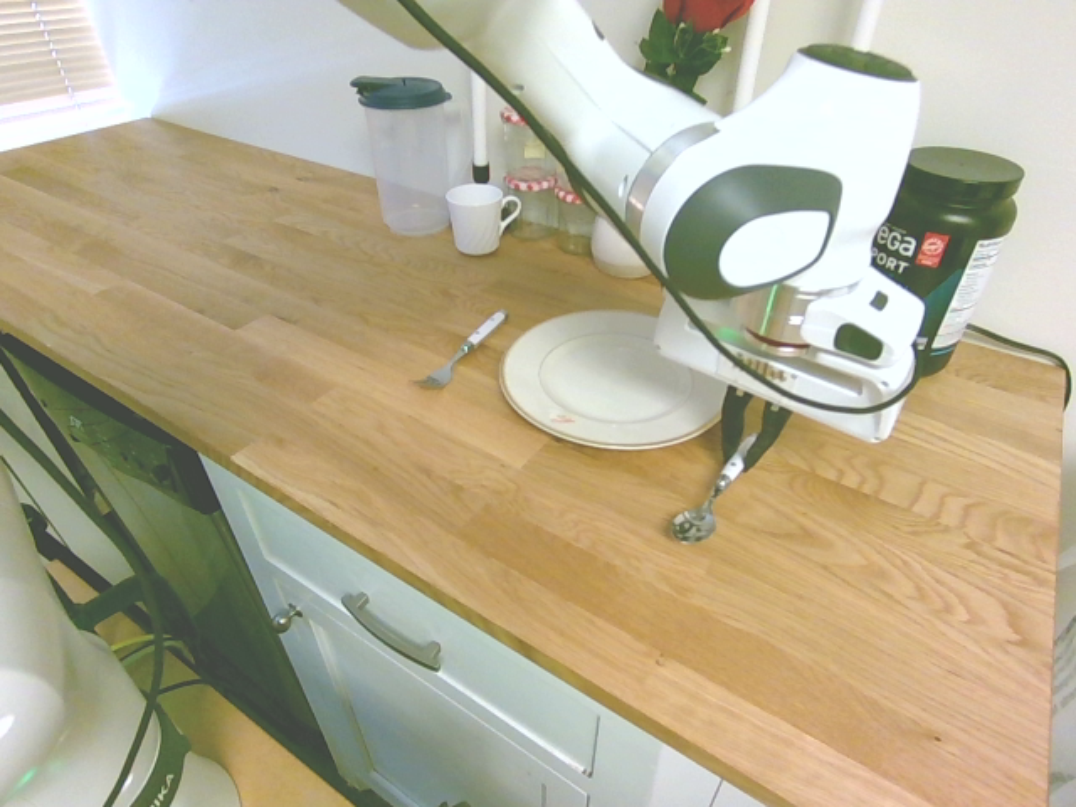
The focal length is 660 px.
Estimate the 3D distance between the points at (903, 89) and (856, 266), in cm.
10.8
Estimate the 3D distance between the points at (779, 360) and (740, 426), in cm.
8.7
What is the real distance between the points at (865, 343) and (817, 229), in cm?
10.4
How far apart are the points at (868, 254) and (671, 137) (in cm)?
15.9
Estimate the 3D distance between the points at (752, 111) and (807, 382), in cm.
21.3
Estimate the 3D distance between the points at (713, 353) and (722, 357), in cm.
0.7
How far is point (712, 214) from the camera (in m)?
0.349
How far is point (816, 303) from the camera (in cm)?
43.5
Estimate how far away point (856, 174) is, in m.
0.373
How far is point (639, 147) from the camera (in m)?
0.391
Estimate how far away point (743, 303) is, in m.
0.466
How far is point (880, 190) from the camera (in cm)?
38.5
